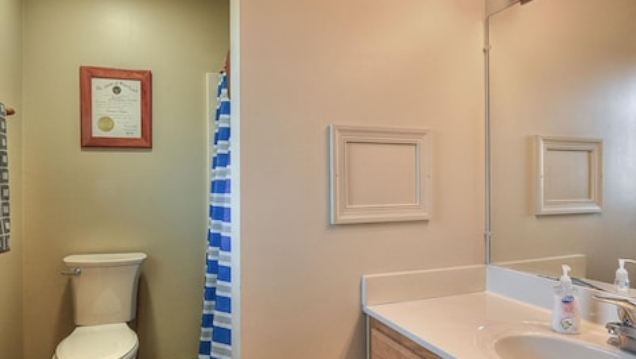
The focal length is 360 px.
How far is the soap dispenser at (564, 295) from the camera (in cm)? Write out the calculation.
Edges: (565, 264), (564, 333)
Actual span ≈ 20.9 cm
Span in pixels = √((565 − 564)² + (333 − 264)²) = 69 px
Distance from the camera = focal length × actual span ÷ span in pixels = 360 × 20.9 ÷ 69 = 109.0 cm
